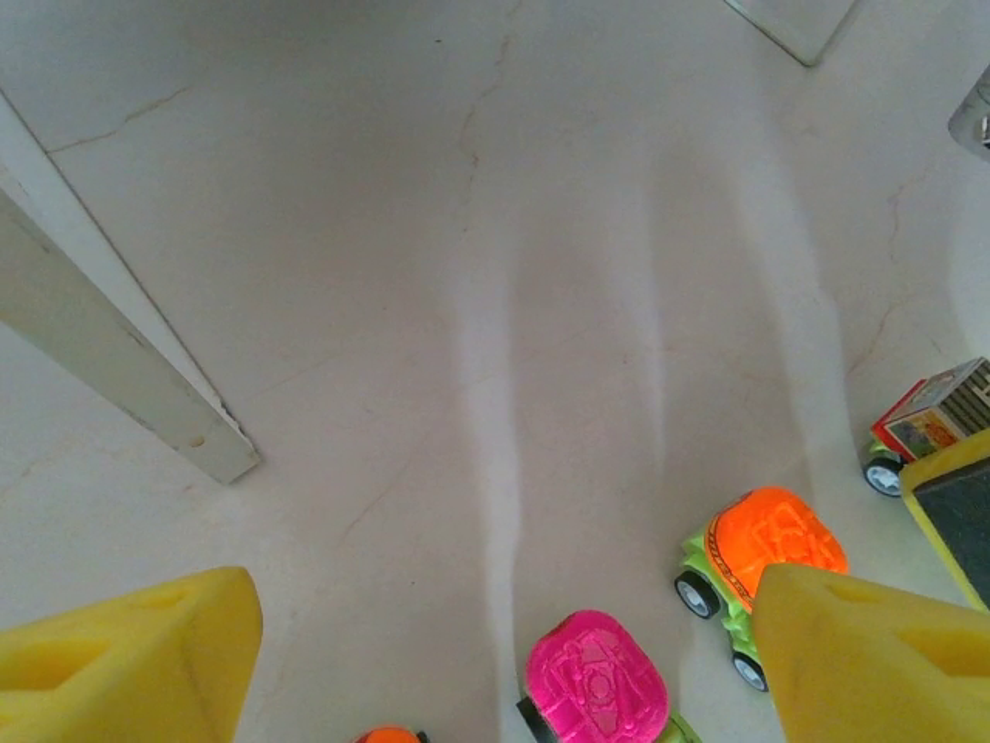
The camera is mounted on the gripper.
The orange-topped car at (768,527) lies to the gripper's right.
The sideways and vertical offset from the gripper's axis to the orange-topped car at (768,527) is 0.06 metres right and 0.02 metres down.
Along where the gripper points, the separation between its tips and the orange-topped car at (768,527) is 0.04 metres.
